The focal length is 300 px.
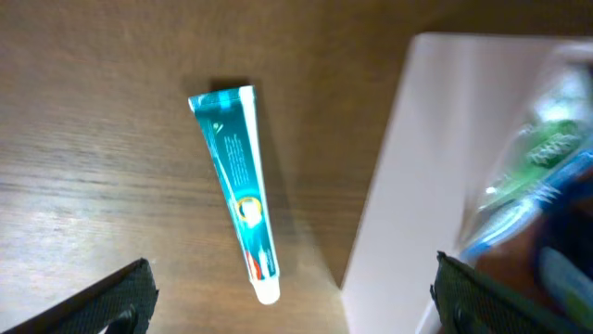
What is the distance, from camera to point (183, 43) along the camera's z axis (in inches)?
6.31

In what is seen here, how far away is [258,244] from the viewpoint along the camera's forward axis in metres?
0.20

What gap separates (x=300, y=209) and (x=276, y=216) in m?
0.02

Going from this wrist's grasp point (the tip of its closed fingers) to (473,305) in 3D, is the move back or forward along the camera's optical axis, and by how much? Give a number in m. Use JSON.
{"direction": "back", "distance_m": 0.020}

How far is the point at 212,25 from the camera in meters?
0.16

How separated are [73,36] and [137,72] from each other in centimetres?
3.6

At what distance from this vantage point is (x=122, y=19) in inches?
6.15

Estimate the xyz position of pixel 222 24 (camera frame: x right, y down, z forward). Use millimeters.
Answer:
(-39, -75, 157)

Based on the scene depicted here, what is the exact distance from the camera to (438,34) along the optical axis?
0.534ft

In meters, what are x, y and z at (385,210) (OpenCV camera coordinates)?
(0.058, 0.028, 0.198)

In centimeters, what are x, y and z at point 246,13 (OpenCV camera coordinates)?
(-2.6, -8.0, 15.5)

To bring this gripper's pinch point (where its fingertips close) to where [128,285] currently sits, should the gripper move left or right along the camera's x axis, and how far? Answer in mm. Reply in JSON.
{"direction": "left", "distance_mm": 45}

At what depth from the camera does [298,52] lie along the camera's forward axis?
16.3cm

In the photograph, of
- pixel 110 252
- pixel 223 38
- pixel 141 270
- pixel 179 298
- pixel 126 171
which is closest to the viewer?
pixel 141 270

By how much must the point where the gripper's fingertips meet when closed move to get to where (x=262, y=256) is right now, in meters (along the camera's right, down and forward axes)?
(-0.022, 0.026, 0.107)

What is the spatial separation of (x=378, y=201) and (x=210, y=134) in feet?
0.38

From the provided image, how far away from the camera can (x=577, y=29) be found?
0.539 ft

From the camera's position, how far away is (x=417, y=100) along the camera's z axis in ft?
0.57

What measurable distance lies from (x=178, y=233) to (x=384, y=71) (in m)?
0.17

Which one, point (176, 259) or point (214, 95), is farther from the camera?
point (176, 259)

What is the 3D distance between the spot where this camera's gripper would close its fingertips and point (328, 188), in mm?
107

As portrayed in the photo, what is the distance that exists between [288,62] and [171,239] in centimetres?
14.3

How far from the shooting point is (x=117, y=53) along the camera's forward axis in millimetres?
162

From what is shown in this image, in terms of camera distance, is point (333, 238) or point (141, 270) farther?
point (333, 238)

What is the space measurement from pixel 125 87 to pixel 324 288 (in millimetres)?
194

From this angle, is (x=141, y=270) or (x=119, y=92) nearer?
(x=141, y=270)

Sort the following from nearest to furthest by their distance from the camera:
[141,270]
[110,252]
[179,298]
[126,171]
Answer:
[141,270] → [126,171] → [110,252] → [179,298]
